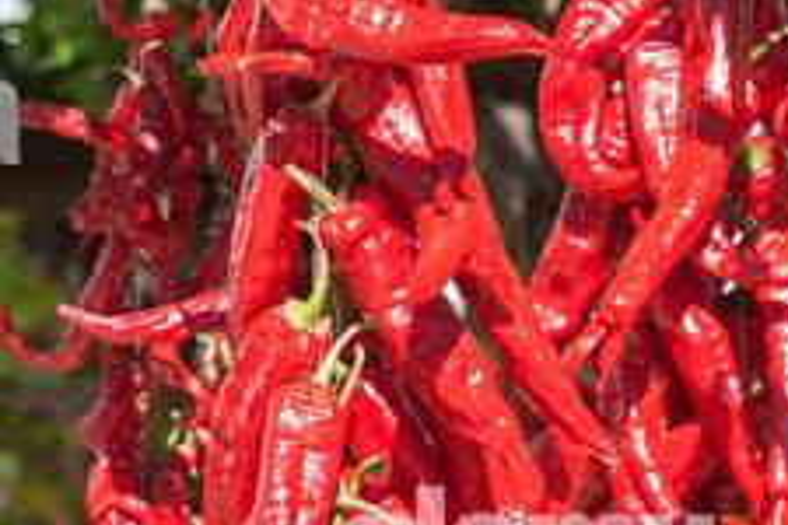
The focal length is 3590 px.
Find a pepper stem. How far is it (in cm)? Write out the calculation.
Pixel: (320, 288)
Opposite edges: (306, 327), (316, 225)
Span in the image = sqrt((316 - 306)^2 + (327 - 225)^2) = 102 px
True span: about 2.6 cm
Depth = focal length * true span / span in the image = 3590 * 2.6 / 102 = 91.5 cm
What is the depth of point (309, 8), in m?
0.89
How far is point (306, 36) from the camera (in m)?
0.88
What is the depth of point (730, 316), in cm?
103.0
